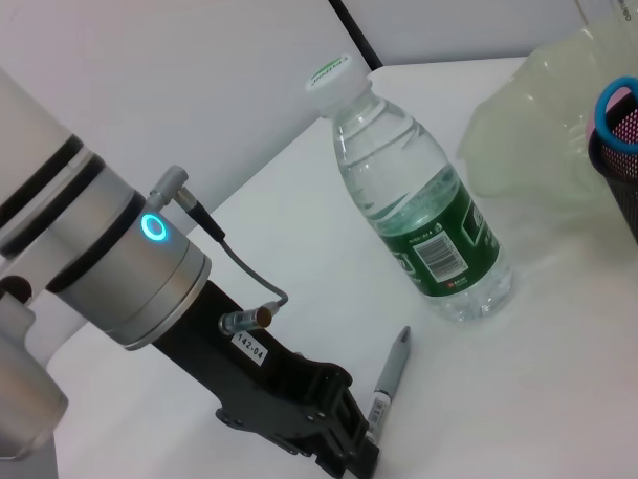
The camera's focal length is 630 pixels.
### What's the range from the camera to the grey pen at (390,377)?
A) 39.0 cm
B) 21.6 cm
A)

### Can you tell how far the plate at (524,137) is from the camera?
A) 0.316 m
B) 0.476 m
B)

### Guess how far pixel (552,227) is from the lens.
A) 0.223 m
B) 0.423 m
B)

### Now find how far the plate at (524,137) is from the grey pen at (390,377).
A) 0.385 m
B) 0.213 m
B)

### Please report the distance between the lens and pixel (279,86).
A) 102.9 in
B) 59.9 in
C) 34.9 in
C)

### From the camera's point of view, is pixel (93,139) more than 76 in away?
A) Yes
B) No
B)

